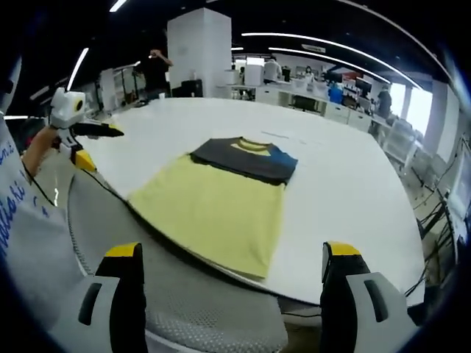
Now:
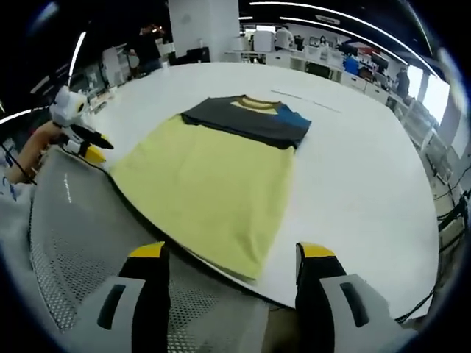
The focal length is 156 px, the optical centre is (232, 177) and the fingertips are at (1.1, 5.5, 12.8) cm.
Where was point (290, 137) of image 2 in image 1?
[281, 175]
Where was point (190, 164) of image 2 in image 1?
[205, 198]
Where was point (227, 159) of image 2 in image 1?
[234, 195]
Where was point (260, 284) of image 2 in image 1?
[267, 281]
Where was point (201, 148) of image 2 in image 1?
[210, 185]
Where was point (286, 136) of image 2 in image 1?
[278, 175]
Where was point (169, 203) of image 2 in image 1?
[190, 228]
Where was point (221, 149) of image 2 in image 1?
[228, 186]
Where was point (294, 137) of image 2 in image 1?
[284, 175]
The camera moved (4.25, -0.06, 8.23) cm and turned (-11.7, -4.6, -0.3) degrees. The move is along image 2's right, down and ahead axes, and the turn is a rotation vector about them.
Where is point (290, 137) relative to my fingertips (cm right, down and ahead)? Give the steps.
In image 1: (281, 175)
Lens distortion: small
Corrected for the turn = (281, 175) rotated by (11.7, 4.6, 0.3) degrees = (297, 142)
Parallax in x = 297 − 290 = 7 px, too small to triangulate
Depth by eye ≈ 30.3 cm
Right of the camera ≈ 12.0 cm
Down from the camera ≈ -8.4 cm
From the fingertips = (right, down, depth) − fingertips = (12.0, -8.4, 30.3) − (1.1, 5.5, 12.8) = (10.9, -13.9, 17.5) cm
If I closed now, would that point be between the fingertips? no
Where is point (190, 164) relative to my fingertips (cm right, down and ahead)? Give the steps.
In image 1: (205, 198)
Lens distortion: small
Corrected for the turn = (205, 198) rotated by (11.7, 4.6, 0.3) degrees = (218, 166)
Parallax in x = 218 − 190 = 28 px
Pixels from centre = 218 − 232 = -14 px
Depth = (focal length × move right − pixels from centre × move ahead) / parallax = (156 × 4.25 − (-14) × 8.23) / 28 = (663 − (-115.22)) / 28 = 778.22 / 28 = 27.8 cm
Right of the camera = (x − centre x) × depth / focal length = (190 − 232) × 27.8 / 156 = -7.5 cm
Down from the camera = (y − centre y) × depth / focal length = (164 − 177) × 27.8 / 156 = -2.3 cm
From the fingertips = (right, down, depth) − fingertips = (-7.5, -2.3, 27.8) − (1.1, 5.5, 12.8) = (-8.6, -7.8, 15.0) cm
If I closed now, would that point be between the fingertips? no
